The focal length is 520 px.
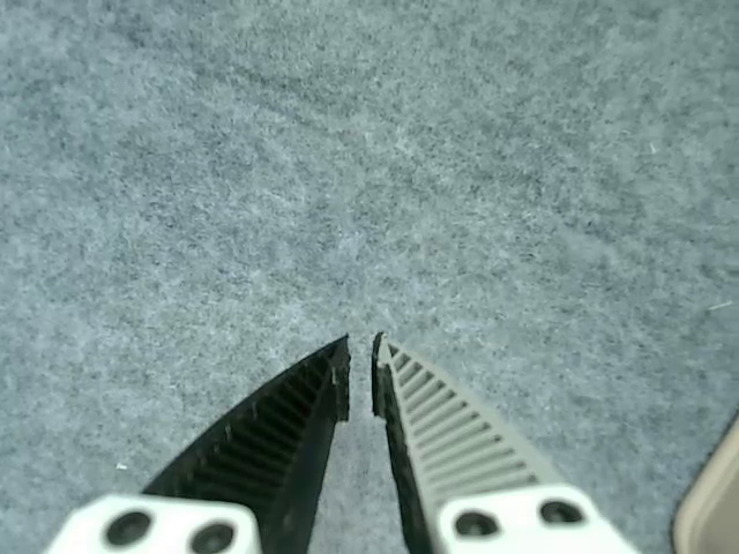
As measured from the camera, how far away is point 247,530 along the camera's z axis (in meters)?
0.071

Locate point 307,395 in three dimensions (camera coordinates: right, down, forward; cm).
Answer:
(-1.3, 2.5, 11.1)

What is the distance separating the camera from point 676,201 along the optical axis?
0.141m

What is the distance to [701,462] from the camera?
14.7cm

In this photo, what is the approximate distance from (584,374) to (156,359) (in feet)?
0.398

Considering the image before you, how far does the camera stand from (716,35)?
13.7 centimetres

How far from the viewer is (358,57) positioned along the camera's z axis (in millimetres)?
141

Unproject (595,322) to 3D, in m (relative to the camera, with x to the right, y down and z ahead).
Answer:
(0.063, 0.013, 0.144)

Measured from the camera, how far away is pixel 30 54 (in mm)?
145

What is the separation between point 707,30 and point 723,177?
0.039 meters

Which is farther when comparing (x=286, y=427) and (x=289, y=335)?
(x=289, y=335)

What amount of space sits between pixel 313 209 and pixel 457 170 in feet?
0.135

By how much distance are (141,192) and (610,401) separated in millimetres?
143

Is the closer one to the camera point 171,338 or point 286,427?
point 286,427

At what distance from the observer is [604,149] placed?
14.0cm

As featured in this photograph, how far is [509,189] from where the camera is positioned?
0.143 m

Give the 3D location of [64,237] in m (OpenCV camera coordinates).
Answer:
(-0.086, -0.011, 0.149)

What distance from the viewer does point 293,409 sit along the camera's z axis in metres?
0.104

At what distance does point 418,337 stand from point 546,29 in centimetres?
8.9

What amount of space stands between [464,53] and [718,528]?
14.4cm
